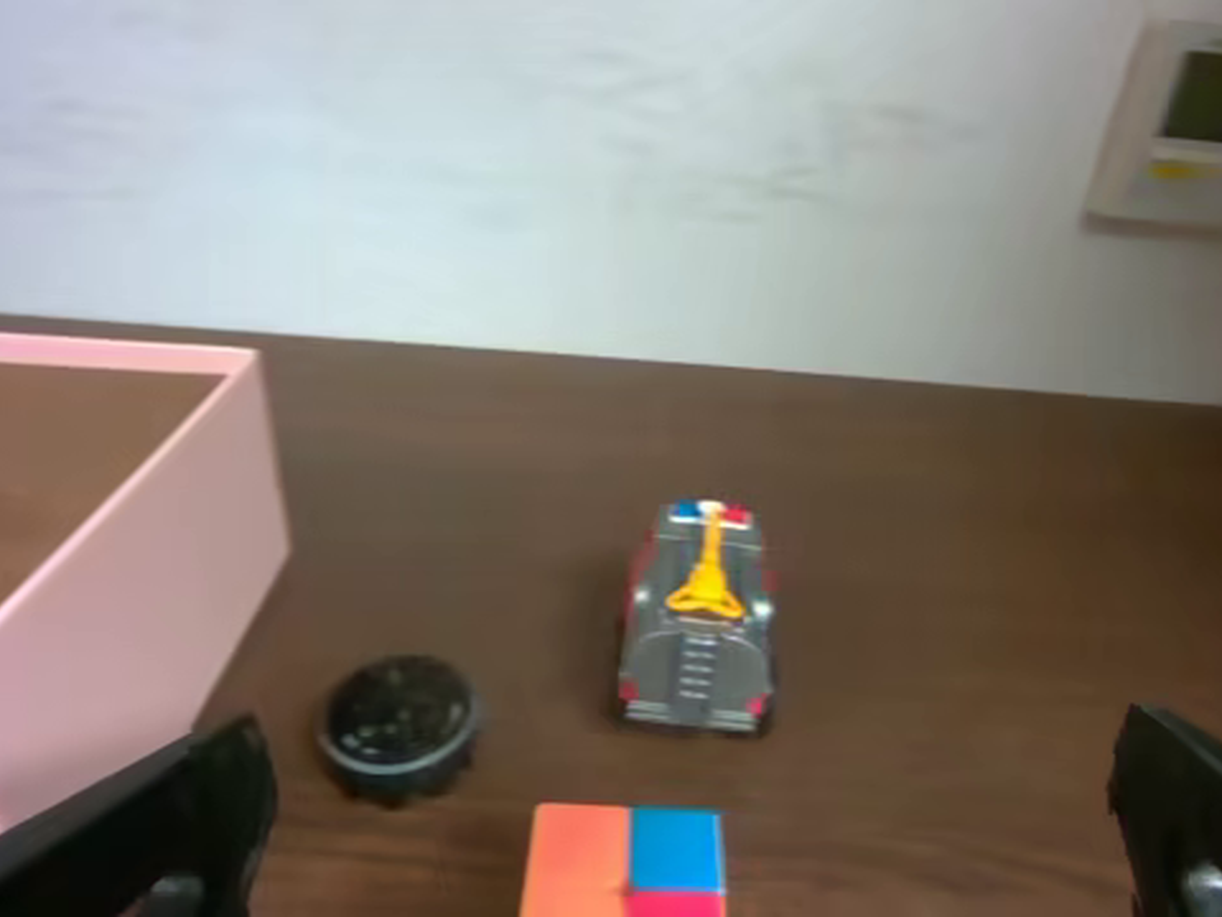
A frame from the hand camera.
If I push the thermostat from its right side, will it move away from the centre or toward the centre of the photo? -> Toward the centre.
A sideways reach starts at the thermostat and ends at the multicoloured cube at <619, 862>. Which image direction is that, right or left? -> Left.
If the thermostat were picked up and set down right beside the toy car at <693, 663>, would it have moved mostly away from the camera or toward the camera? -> Toward the camera.
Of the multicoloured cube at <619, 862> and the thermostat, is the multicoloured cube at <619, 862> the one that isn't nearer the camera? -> No.
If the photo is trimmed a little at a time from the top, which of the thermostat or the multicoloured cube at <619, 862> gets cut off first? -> The thermostat.
